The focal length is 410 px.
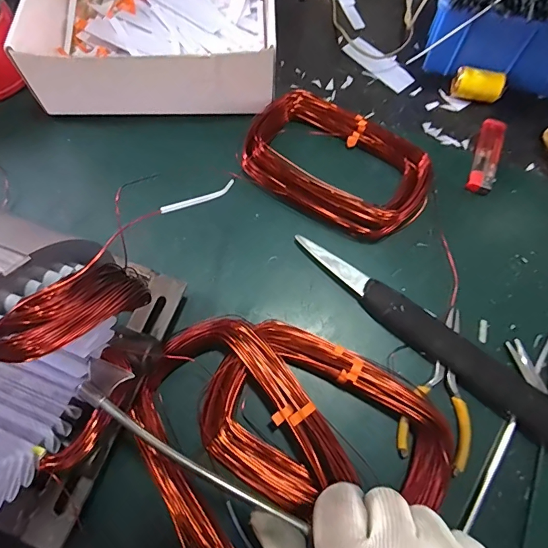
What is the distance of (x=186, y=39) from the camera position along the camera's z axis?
1.395ft

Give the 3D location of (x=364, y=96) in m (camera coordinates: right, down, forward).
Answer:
(0.099, -0.197, 0.443)

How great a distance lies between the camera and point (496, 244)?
0.380 meters

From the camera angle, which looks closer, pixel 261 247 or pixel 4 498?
pixel 4 498

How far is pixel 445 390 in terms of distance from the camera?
1.092 ft

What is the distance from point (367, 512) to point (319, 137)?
1.081ft

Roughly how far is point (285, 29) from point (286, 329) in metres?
0.383

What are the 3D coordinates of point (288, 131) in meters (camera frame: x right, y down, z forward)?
(0.015, -0.149, 0.416)

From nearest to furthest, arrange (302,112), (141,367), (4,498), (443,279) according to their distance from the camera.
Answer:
(4,498) < (141,367) < (443,279) < (302,112)

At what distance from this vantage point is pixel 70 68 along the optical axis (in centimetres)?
36.6

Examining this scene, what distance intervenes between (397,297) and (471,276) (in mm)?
80

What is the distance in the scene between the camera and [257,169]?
39.5 centimetres

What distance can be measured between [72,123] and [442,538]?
18.46 inches

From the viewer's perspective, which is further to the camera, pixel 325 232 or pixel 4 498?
pixel 325 232

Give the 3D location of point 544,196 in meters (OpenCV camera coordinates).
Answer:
(0.261, -0.076, 0.402)

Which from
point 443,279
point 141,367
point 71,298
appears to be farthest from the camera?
point 443,279

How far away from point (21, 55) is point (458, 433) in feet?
1.604

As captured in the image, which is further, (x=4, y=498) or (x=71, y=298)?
(x=4, y=498)

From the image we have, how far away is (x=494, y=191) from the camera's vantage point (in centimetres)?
39.9

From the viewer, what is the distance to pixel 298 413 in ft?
0.982

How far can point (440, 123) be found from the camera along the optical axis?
432 millimetres

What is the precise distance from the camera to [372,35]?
1.600ft

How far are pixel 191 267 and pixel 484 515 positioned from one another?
294 mm
